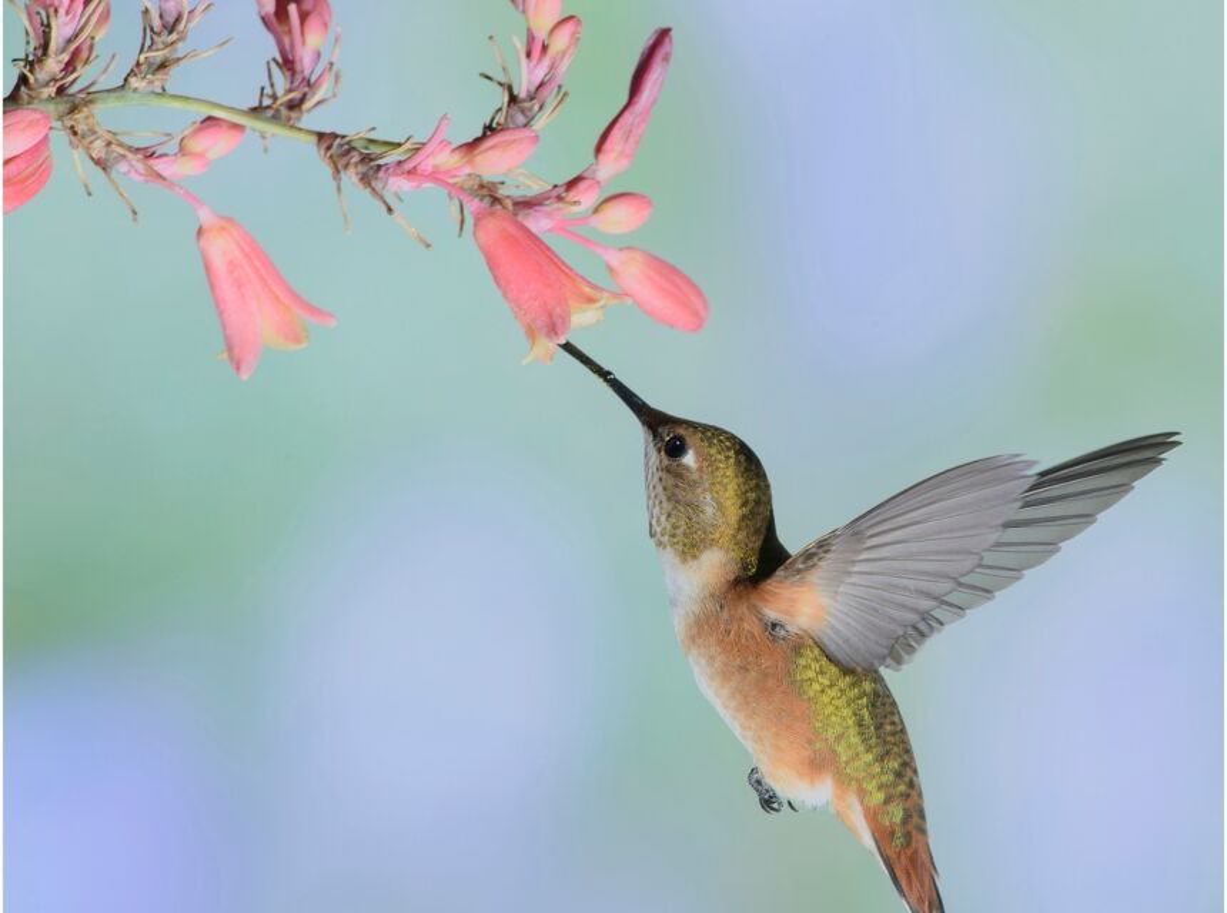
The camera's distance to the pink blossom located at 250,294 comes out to 26 cm.
